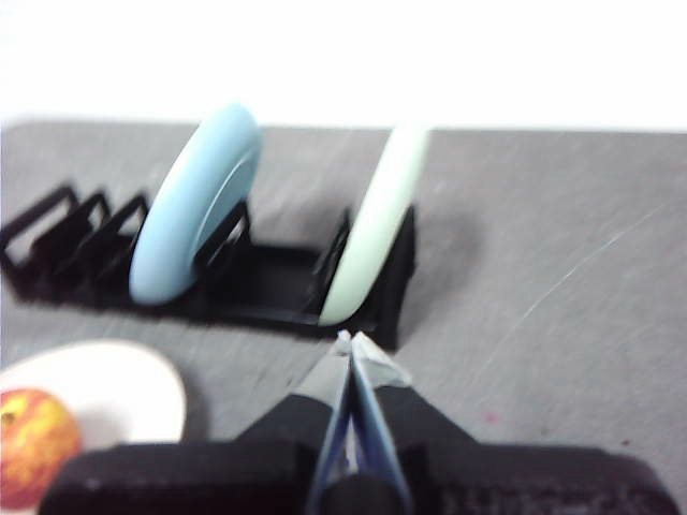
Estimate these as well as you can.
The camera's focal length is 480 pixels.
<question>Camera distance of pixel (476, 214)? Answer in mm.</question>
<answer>Depth: 569 mm.</answer>
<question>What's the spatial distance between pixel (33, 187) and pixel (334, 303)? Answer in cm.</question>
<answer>About 60.7 cm.</answer>
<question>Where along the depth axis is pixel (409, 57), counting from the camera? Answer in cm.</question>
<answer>The depth is 72.9 cm.</answer>
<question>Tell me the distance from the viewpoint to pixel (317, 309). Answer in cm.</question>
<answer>It's about 42.2 cm away.</answer>
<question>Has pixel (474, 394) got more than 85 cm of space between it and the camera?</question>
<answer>no</answer>
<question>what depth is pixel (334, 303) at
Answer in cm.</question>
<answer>Pixel (334, 303) sits about 34.3 cm away.</answer>
